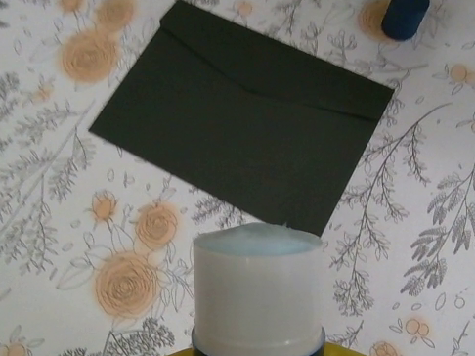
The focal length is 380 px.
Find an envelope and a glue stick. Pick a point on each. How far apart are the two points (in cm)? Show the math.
Envelope: at (247, 117), depth ≈ 26.0 cm
Glue stick: at (258, 335), depth ≈ 6.1 cm
Difference in the image plane ≈ 9.2 cm
Depth difference = 26.0 − 6.1 = 19.9 cm
Total distance = √(difference in the image plane² + depth difference²) = √(9.2² + 19.9²) = 21.9 cm
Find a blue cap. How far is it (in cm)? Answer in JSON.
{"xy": [410, 13], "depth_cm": 25.2}
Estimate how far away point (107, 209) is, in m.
0.25
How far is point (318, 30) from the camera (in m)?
0.28
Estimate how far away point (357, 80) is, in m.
0.26
